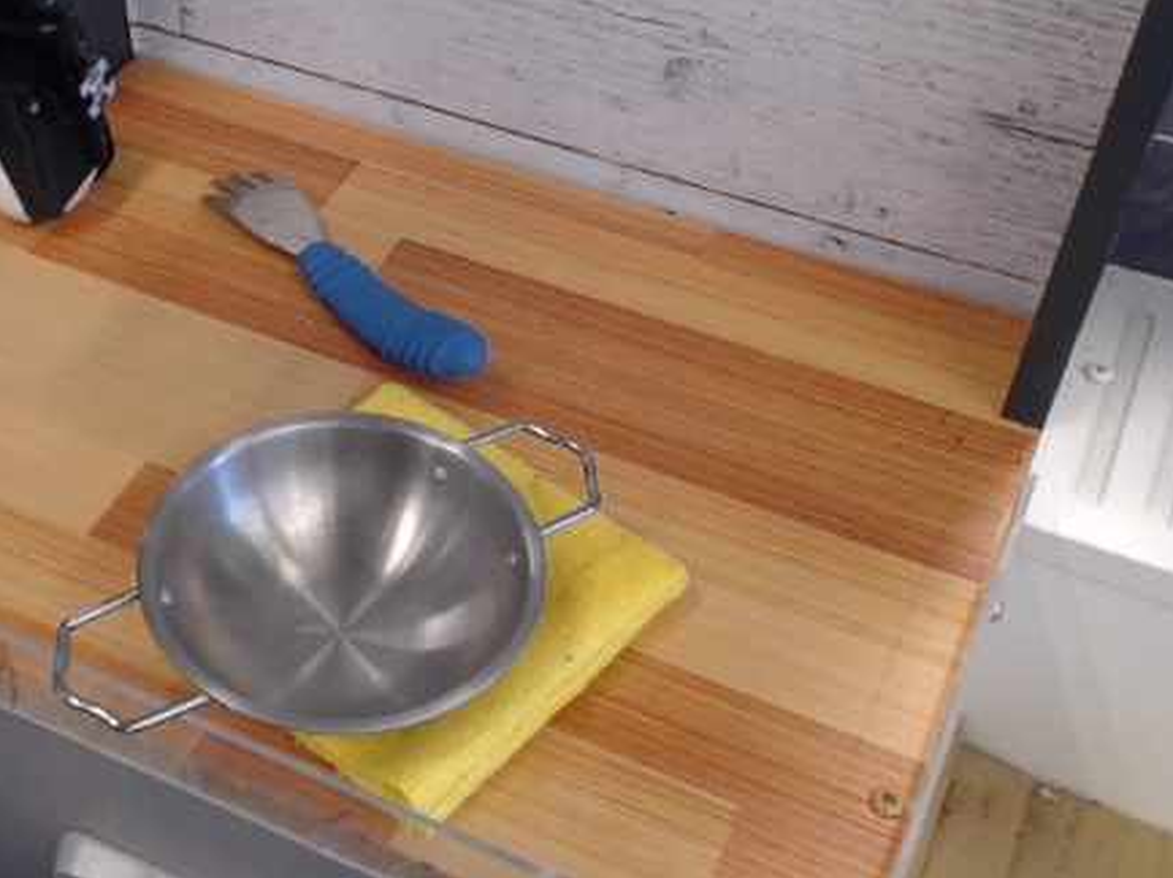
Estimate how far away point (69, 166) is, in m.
0.408
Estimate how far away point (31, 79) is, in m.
0.368
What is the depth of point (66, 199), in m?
0.402
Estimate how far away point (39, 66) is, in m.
0.369
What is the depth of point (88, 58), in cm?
37.5
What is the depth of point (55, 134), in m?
0.383
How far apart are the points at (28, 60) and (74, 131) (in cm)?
4.0
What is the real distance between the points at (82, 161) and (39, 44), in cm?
4.8
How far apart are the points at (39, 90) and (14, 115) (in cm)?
0.8
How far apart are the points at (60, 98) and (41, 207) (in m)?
0.037
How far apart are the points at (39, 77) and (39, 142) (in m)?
0.016
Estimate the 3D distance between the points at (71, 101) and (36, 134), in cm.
1.1
